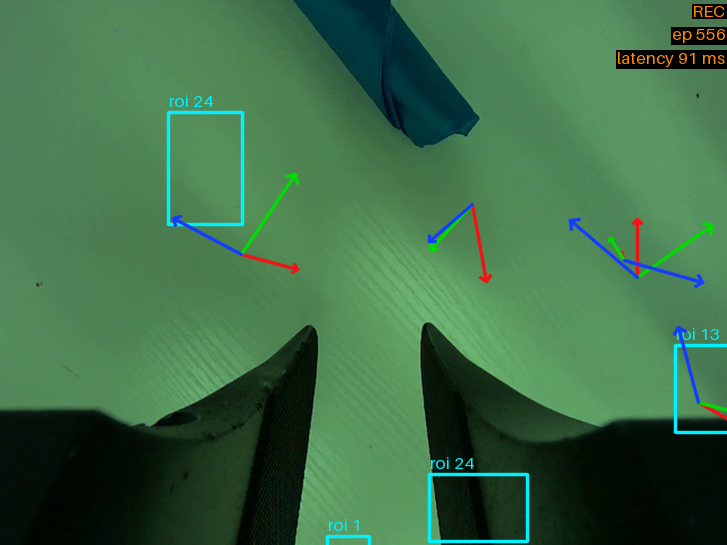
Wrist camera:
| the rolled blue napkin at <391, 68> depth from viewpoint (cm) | 21 |
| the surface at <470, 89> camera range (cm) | 26 |
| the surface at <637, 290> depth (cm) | 29 |
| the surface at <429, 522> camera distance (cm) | 27 |
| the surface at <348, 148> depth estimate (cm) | 25 |
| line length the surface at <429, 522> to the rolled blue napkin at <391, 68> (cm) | 26 |
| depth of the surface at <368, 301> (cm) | 25 |
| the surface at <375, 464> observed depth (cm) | 26 |
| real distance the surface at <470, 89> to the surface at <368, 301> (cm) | 14 |
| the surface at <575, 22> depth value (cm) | 27 |
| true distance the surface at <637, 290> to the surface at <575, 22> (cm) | 17 |
